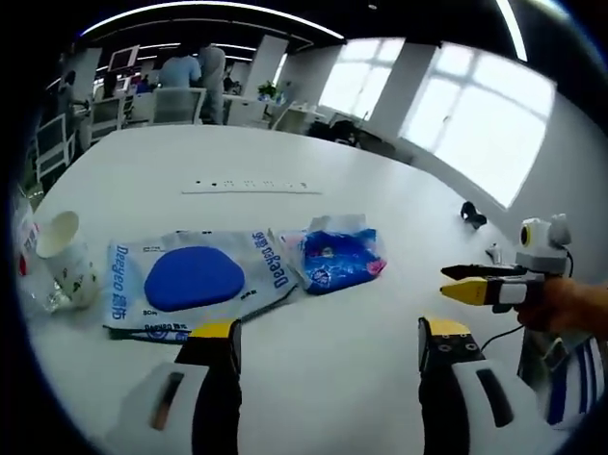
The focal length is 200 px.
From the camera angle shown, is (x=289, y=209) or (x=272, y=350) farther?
(x=289, y=209)

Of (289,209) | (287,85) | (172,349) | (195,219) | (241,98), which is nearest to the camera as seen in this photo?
(172,349)

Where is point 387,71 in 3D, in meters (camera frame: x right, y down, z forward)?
(1.272, -2.570, 2.391)

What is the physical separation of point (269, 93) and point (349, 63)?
1.813 m

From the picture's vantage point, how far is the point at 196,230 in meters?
0.253

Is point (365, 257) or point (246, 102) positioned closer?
point (365, 257)

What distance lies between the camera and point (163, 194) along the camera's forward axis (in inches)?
11.43

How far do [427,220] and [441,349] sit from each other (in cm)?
57.2

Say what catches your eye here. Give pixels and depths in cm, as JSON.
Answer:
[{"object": "white table", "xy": [313, 354], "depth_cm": 16.6}, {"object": "wipes pack", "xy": [194, 279], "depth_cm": 18.1}]

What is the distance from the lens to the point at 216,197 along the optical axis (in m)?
0.326

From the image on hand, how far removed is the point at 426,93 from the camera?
1.932m

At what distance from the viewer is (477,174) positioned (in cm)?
158.5

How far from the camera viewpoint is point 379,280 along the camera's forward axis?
0.274 metres

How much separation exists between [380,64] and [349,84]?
0.769 m

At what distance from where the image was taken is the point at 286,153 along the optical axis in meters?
0.629

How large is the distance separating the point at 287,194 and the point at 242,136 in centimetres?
44.0

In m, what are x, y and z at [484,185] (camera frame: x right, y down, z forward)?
(1.916, -0.491, 1.526)

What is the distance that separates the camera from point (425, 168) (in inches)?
84.01
